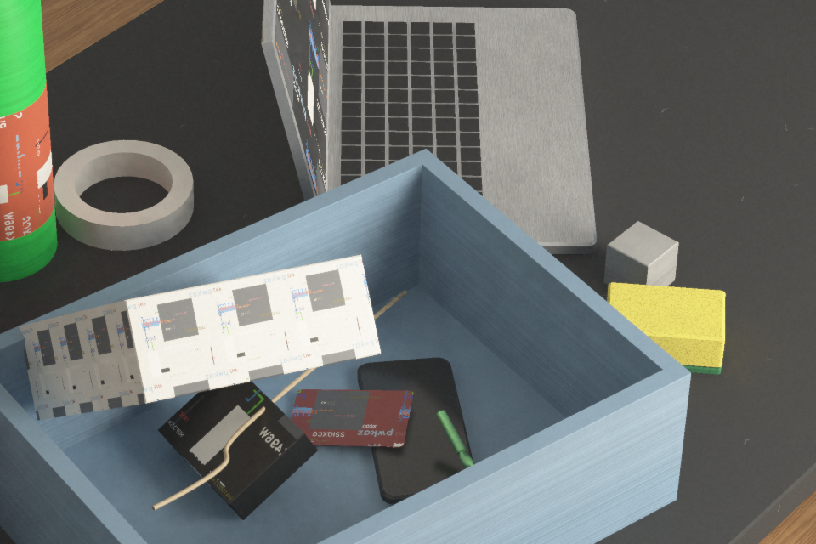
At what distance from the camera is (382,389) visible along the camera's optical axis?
2129mm

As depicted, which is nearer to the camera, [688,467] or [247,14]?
[688,467]

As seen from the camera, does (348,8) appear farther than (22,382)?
Yes

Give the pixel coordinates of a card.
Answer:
(353, 416)

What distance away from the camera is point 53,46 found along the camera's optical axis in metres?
3.679

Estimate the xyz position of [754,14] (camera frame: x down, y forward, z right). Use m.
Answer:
(-0.220, 2.519, 0.296)

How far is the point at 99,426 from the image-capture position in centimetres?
209.6

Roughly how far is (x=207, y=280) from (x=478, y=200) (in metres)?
0.205

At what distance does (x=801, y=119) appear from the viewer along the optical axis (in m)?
2.407

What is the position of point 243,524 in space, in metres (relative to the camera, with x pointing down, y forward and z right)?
(0.175, 2.033, -0.114)

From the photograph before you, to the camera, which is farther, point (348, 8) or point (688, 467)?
point (348, 8)

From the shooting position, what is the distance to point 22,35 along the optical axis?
2.098 m

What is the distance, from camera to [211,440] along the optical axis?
6.721 ft

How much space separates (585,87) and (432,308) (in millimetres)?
313

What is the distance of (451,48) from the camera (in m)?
2.450

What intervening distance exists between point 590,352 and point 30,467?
0.402 metres

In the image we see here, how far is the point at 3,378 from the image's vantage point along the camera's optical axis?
2.008 m

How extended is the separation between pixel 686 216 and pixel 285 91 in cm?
35.2
